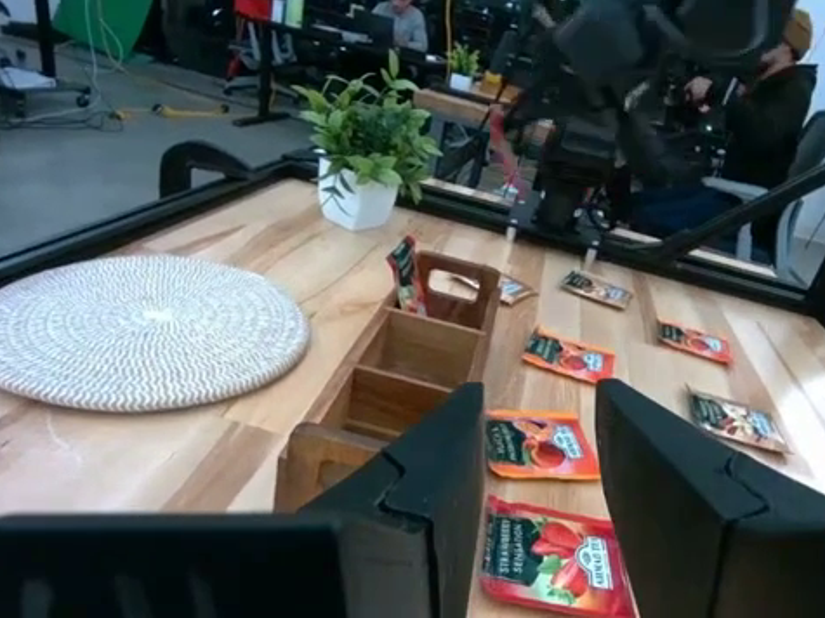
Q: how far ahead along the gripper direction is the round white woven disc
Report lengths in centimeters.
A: 24.4
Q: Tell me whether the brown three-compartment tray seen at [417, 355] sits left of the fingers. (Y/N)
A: Y
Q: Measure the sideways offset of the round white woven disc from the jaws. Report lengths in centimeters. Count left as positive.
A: +23.8
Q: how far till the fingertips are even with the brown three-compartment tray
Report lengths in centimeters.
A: 26.5
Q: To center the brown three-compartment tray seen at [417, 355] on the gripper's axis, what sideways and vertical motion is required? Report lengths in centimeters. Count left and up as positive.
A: [+6.4, -10.8]
